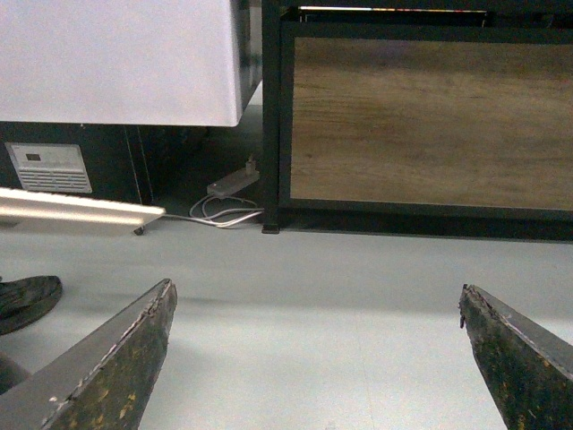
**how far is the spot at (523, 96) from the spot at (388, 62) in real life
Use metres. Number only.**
0.310

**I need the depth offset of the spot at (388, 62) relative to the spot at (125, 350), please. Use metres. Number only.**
0.685

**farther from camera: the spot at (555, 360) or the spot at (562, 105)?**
spot at (562, 105)

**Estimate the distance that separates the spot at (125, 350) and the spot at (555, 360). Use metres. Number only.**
0.086

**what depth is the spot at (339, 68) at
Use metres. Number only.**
0.771

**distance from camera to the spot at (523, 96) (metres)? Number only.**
0.776

